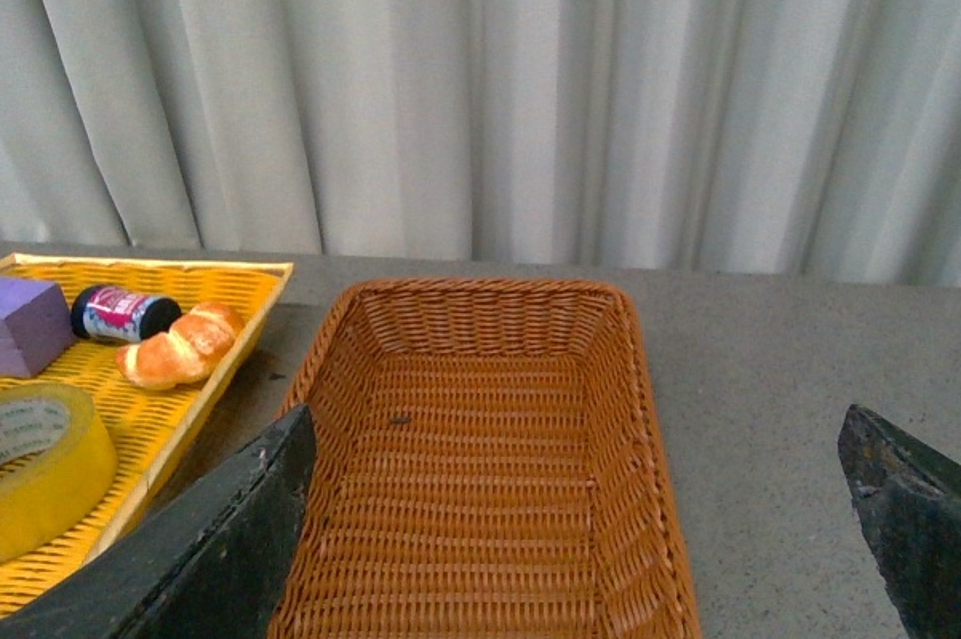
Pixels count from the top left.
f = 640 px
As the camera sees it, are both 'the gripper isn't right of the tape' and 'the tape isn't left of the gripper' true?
no
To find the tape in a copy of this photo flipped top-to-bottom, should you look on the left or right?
left
